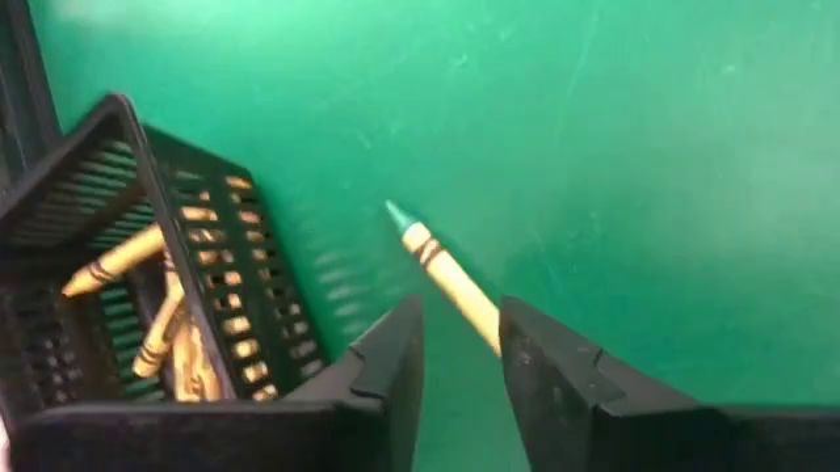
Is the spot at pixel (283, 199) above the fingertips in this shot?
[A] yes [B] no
A
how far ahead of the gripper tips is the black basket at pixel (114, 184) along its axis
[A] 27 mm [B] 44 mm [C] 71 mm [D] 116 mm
B
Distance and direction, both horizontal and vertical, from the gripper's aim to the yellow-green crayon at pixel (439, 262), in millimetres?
left: 5 mm; up: 3 mm
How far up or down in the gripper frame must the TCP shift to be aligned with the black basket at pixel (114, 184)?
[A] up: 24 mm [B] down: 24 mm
A
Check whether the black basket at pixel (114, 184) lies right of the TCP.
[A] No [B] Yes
A
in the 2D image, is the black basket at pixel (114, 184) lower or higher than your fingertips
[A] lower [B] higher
B
